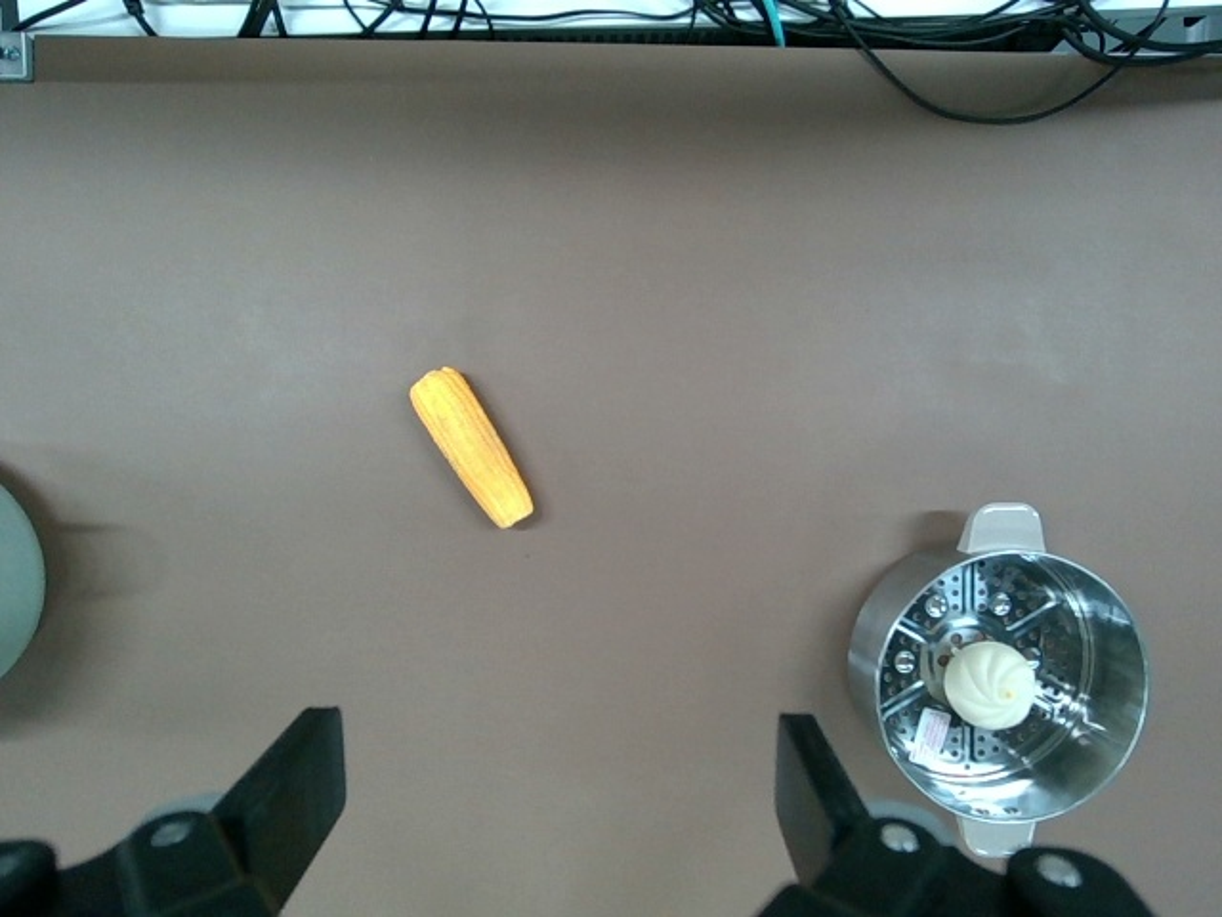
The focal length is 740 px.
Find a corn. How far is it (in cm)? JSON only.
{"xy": [447, 405], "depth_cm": 65.0}
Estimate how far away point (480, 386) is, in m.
0.691
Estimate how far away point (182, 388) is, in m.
0.690
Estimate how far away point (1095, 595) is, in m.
0.636
